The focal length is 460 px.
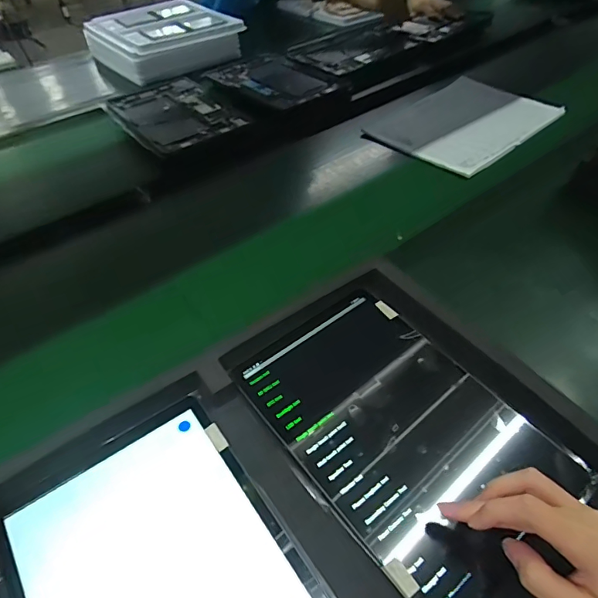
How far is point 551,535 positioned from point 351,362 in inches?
20.52

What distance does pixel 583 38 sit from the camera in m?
0.922

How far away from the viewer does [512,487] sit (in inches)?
11.70

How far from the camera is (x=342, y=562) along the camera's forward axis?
0.319m

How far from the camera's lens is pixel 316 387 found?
80.2 cm

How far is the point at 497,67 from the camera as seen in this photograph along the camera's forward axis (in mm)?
1066

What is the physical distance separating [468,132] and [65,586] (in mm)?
745

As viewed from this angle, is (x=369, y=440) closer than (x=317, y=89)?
Yes

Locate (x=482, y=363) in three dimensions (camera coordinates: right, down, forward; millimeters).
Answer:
(161, 57, 401)

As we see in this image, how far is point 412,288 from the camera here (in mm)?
448

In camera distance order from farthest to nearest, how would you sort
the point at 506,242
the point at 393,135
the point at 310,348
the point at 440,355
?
the point at 310,348
the point at 393,135
the point at 506,242
the point at 440,355

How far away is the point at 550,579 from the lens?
0.859 feet

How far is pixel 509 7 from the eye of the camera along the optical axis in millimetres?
1115

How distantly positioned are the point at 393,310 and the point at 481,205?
255mm

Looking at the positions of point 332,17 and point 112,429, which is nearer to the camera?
point 112,429

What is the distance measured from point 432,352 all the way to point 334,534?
0.181 meters

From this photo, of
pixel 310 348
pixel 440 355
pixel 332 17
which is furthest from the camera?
pixel 332 17

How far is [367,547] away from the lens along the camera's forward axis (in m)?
0.320

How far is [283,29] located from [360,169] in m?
0.745

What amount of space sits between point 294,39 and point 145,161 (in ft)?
2.332

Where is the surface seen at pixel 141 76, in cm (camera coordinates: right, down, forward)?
(-30.9, -43.5, 89.3)

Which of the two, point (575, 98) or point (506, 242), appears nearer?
point (506, 242)

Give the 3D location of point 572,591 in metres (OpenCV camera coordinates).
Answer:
(0.154, 0.164, 0.257)
